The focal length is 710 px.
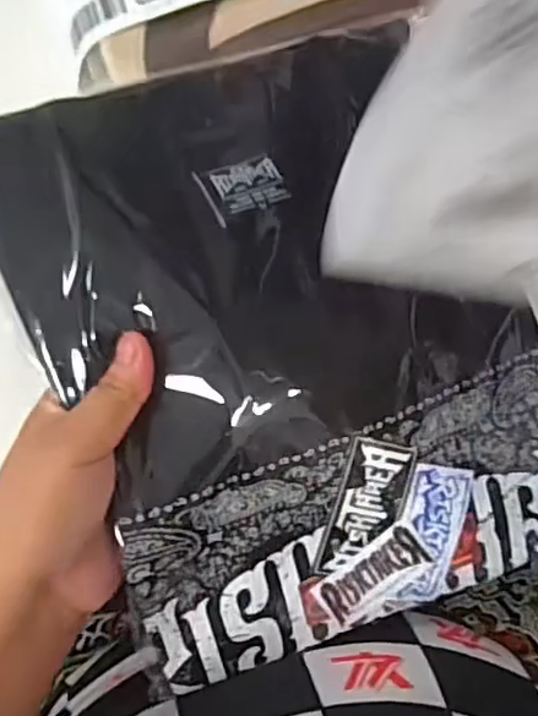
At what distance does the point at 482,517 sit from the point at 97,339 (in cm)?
18.7

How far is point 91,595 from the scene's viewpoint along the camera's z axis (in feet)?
0.89

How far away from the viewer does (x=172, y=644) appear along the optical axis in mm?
296

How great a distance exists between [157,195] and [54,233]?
4.4 centimetres

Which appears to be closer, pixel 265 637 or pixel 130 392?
pixel 130 392

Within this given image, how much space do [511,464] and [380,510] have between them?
0.07 metres

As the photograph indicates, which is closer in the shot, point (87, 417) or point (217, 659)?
point (87, 417)

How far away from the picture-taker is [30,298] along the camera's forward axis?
0.915ft

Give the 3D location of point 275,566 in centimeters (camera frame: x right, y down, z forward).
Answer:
(0.3, 8.8, 29.8)

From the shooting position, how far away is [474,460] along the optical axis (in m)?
0.32

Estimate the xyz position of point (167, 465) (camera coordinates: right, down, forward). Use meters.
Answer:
(-0.040, 0.042, 0.279)

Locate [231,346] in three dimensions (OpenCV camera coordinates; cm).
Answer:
(-1.5, -0.4, 28.3)

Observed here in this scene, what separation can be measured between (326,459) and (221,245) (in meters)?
0.10

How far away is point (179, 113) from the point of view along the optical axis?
0.32 m

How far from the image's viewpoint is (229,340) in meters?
0.28

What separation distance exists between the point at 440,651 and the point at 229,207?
0.22m

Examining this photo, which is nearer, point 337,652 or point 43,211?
point 43,211

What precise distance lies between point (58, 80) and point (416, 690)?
1.202 feet

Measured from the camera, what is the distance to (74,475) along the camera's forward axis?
260mm

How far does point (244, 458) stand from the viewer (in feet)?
0.93

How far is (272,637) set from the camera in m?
0.31
